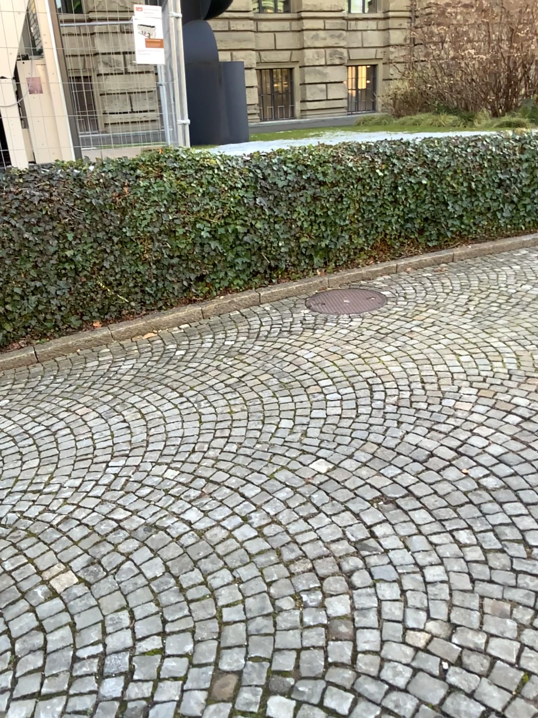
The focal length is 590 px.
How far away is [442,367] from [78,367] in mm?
2756

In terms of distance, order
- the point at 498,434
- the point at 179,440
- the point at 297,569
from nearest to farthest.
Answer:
the point at 297,569 → the point at 498,434 → the point at 179,440

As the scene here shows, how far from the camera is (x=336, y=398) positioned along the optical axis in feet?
12.3

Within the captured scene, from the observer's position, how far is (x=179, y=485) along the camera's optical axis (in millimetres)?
3037

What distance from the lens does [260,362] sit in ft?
14.4

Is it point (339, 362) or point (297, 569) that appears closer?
point (297, 569)

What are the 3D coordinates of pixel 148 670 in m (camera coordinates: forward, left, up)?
(1.97, 0.40, -1.06)

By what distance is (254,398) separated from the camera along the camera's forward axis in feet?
12.6

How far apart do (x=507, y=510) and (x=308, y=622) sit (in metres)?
1.08

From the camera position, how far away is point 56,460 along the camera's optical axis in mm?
3389

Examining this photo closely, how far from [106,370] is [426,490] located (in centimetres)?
270

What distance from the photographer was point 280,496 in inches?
113

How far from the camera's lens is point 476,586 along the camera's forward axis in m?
2.20

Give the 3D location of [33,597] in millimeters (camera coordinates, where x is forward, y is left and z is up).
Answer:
(2385, 944, -992)

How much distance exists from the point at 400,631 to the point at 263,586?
21.7 inches

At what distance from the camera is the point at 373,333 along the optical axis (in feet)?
15.4

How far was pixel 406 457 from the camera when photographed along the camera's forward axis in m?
3.08

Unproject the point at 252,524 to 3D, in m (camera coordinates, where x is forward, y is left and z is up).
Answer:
(2.69, 0.07, -0.79)

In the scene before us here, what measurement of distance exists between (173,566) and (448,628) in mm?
1104

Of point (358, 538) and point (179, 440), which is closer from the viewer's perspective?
point (358, 538)

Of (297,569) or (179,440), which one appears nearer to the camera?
(297,569)

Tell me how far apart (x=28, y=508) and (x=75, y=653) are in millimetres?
1088

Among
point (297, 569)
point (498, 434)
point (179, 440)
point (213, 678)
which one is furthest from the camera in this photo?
point (179, 440)
